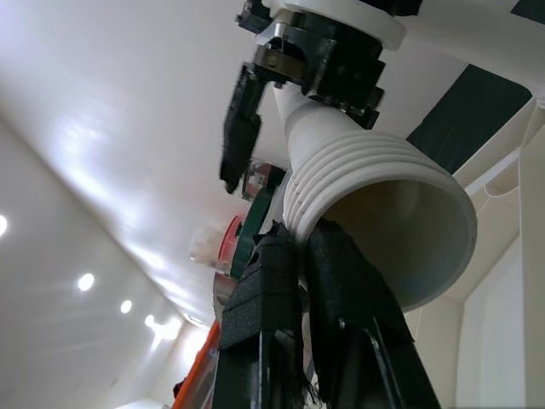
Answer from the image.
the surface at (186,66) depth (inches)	32.9
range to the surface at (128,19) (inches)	31.8
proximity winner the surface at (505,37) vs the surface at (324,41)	surface at (324,41)
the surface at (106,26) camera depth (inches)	33.2
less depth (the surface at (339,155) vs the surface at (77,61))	surface at (339,155)
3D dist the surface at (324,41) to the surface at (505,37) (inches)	6.7
